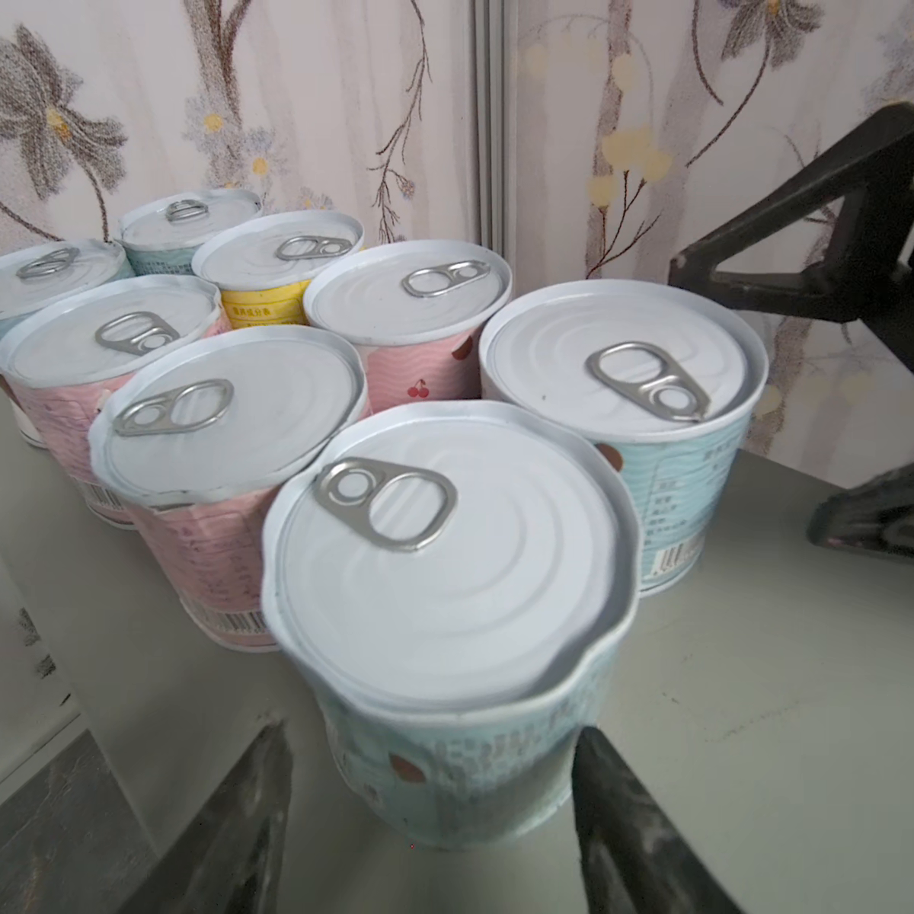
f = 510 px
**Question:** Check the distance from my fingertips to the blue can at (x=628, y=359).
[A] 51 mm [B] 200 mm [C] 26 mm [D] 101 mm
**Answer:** D

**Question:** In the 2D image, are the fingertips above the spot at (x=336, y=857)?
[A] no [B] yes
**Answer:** B

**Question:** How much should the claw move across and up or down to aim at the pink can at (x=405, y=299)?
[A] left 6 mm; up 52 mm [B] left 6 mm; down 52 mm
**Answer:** A

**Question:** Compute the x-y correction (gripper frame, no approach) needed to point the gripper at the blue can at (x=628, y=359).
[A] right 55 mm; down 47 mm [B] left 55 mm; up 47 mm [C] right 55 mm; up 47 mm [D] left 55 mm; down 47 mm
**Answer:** C

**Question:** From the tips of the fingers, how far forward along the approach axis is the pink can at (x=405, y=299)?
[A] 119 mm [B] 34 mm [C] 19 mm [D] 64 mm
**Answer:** A

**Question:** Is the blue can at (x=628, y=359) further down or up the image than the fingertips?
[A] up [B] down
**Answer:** A

